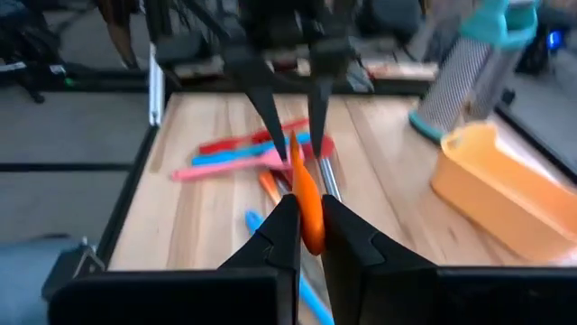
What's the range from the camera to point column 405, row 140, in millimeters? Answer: 565 mm
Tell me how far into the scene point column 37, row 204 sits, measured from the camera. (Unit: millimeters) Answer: 1374 mm
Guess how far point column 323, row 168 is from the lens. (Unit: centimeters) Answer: 43.8 cm
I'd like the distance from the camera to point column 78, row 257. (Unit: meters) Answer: 0.286 m
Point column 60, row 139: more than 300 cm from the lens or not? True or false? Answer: false
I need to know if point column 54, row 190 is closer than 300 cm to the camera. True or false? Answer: true
